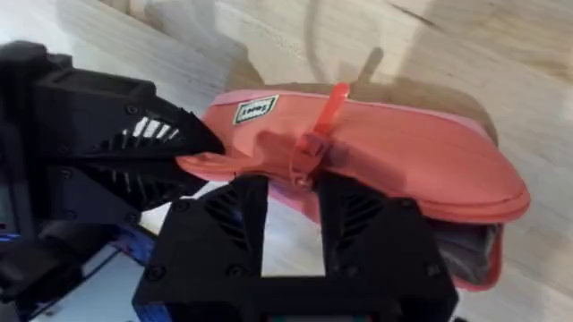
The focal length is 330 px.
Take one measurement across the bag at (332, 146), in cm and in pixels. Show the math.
Physical size ≈ 21.9 cm
Edge pixels: (217, 98), (508, 221)
Apparent size = sqrt((508 - 217)^2 + (221 - 98)^2) = 316 px
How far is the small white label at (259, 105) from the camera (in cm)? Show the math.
Physical size ≈ 3.3 cm
Edge pixels: (235, 114), (277, 100)
Apparent size = sqrt((277 - 235)^2 + (114 - 100)^2) = 44 px
Depth = focal length * physical size / apparent size = 330 * 3.3 / 44 = 24.8 cm
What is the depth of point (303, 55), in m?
0.241
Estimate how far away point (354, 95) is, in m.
0.242
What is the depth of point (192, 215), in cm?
14.1
